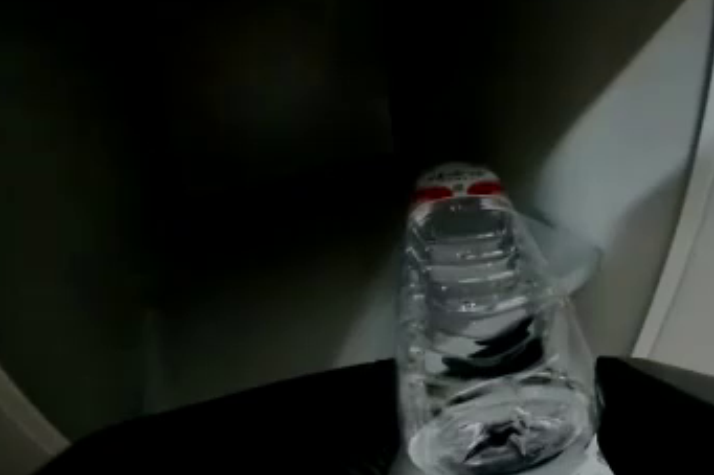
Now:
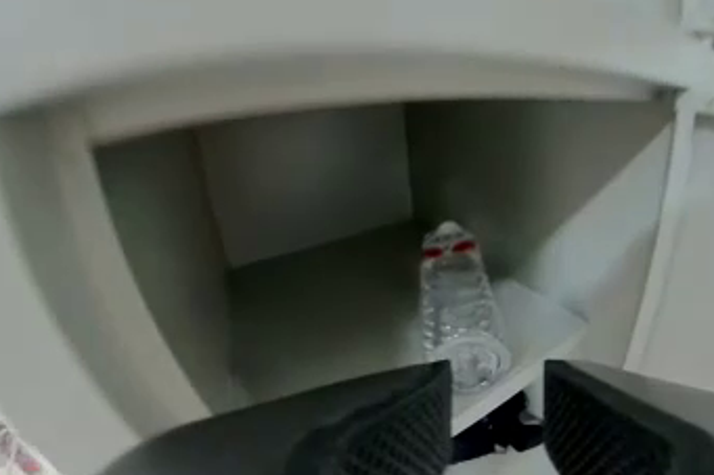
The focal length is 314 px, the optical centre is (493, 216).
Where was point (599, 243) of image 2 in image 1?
[623, 143]
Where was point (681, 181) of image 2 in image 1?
out of view
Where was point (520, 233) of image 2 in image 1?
[519, 146]
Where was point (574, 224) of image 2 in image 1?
[589, 123]
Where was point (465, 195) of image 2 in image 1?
[455, 112]
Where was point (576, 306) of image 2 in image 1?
[590, 233]
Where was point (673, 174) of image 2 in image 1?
out of view
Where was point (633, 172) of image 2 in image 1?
[667, 40]
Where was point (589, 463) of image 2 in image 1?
on the gripper
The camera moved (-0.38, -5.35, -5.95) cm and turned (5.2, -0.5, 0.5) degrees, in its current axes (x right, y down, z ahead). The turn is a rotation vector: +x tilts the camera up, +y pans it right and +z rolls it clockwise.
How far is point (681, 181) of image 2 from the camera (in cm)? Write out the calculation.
Same point in image 1: out of view, so can't triangulate
Estimated depth: about 17.4 cm
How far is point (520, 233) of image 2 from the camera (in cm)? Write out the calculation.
Same point in image 1: (519, 146)
Lens distortion: small
Corrected for the turn = (519, 146) rotated by (-5.2, 0.5, -0.5) degrees = (521, 175)
Parallax in y = 175 - 233 = -58 px
Pixels from centre = 175 - 216 = -41 px
Depth = (focal length * move down - pixels from centre * move ahead) / parallax = (314 * (-5.35) - (-41) * (-5.95)) / (-58) = (-1679.9 - 243.95) / (-58) = -1923.85 / (-58) = 33.2 cm
